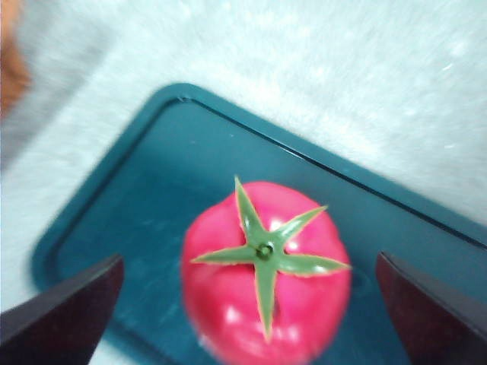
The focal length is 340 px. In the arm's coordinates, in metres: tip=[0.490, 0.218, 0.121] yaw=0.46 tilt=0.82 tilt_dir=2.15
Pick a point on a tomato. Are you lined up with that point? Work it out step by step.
Tomato: pixel (265, 280)
Spot straight below the gripper: (254, 268)
Error right in the picture ≈ 0.004 m
Error up in the picture ≈ -0.004 m
Picture right, in the arm's axes = (cos(yaw), sin(yaw)) = (cos(0.46), sin(0.46)) = (0.896, 0.444)
Picture up, in the arm's axes = (-sin(yaw), cos(yaw)) = (-0.444, 0.896)
Move = error right × picture right + error up × picture up = 0.004 × (0.896, 0.444) + (-0.004) × (-0.444, 0.896) = (0.005, -0.002) m
New position = tip + move = (0.490, 0.218) + (0.005, -0.002) = (0.495, 0.216) m
Length of the move = √(0.005² + (-0.002)²) = 0.005 m
Lined up (within 0.02 m)? 0.005 < 0.02, so yes
